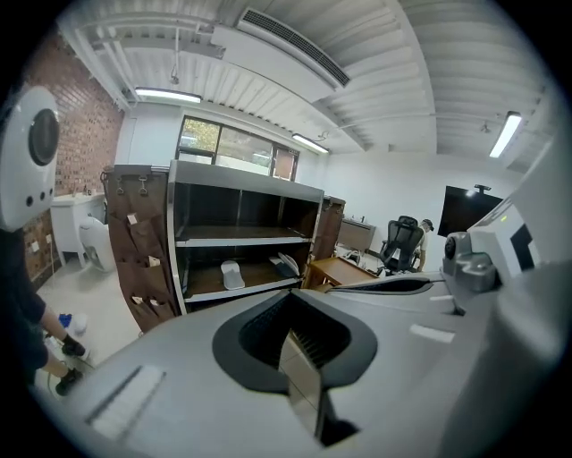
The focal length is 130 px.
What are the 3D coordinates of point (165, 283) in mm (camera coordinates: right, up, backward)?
(-519, -247, -444)

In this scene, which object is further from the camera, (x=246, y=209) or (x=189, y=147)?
(x=189, y=147)

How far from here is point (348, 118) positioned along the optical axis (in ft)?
7.466

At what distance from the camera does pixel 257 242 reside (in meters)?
0.662

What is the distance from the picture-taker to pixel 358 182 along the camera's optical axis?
3399 millimetres

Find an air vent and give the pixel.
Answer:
[294, 44]

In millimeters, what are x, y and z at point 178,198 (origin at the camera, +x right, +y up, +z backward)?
(-468, 122, -491)

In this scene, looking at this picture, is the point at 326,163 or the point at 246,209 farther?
the point at 326,163

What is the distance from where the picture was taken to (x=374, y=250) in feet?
9.874

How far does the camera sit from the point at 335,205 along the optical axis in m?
0.894

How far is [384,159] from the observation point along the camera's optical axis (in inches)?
111.64

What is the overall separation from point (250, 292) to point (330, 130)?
367.5 centimetres

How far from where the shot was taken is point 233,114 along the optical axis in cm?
251.4

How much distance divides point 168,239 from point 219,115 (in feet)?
11.520

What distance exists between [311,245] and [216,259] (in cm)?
70.5

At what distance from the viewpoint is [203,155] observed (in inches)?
103.63

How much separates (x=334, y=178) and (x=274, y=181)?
3.948m
